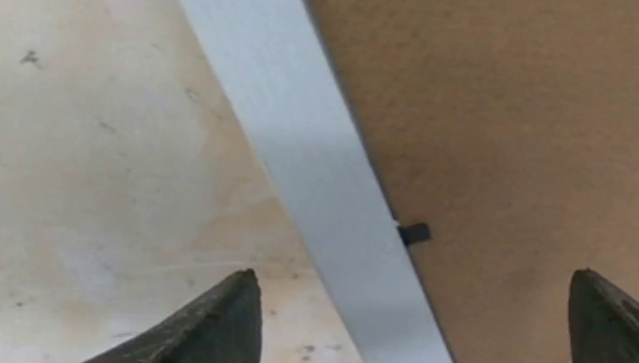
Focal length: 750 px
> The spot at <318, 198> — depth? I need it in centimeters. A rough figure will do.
14
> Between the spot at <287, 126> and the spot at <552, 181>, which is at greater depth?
spot at <552, 181>
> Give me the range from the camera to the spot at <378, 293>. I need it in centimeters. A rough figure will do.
15
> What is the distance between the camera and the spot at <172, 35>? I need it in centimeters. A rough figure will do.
15
